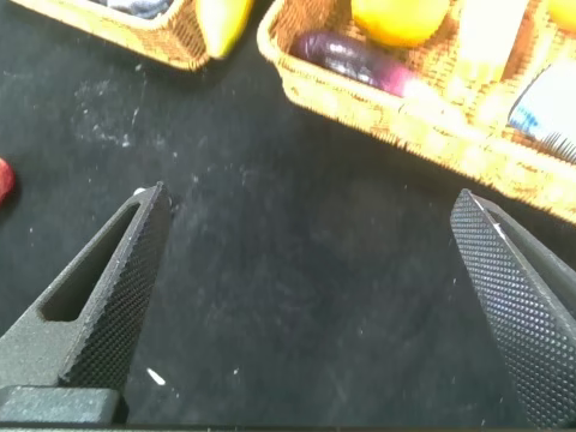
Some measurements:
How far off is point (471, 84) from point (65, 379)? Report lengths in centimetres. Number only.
32.7
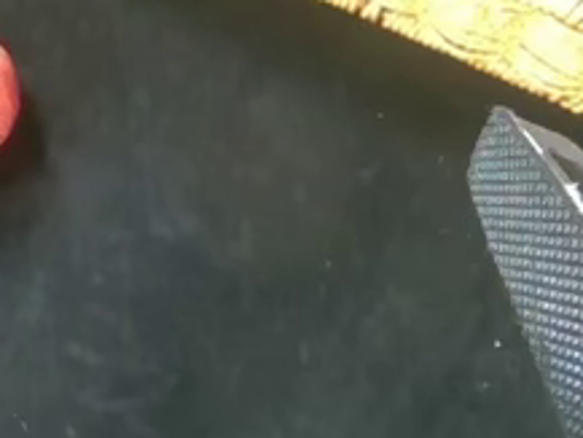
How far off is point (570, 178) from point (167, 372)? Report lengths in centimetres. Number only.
20.0
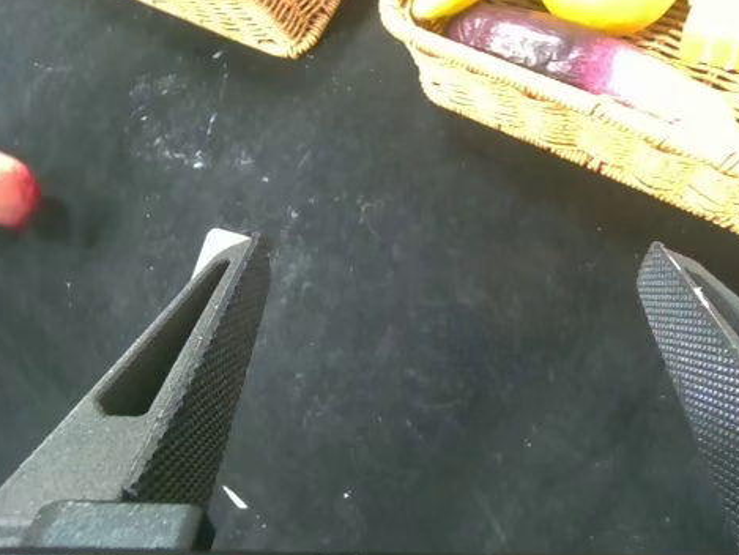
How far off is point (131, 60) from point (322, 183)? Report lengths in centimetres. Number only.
24.0
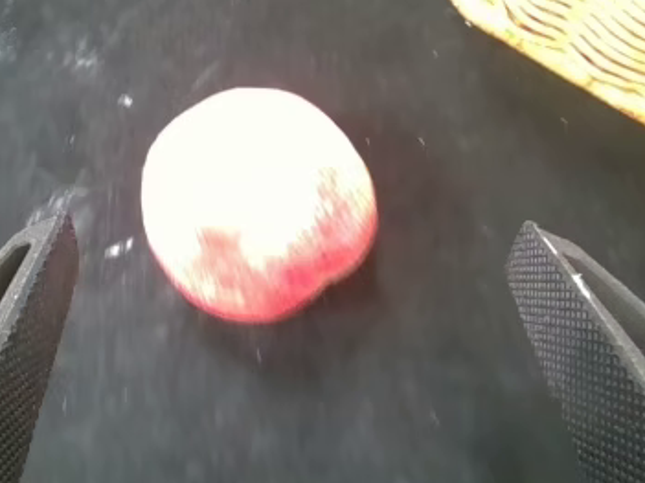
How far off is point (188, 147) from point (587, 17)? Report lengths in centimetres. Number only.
12.6
